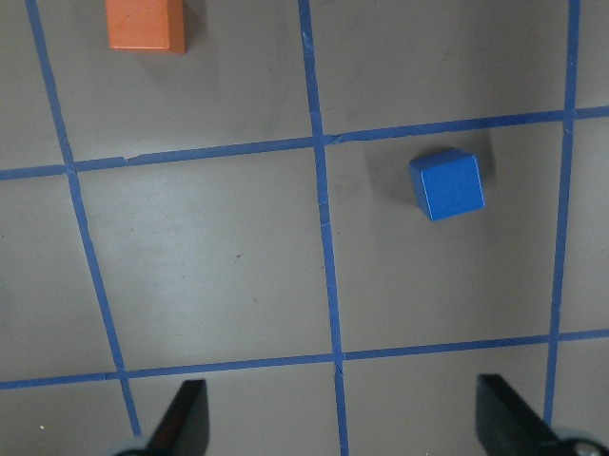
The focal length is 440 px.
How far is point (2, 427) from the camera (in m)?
0.524
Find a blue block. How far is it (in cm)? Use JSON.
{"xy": [446, 183], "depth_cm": 38.3}
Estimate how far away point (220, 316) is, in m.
0.478
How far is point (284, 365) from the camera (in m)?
0.495
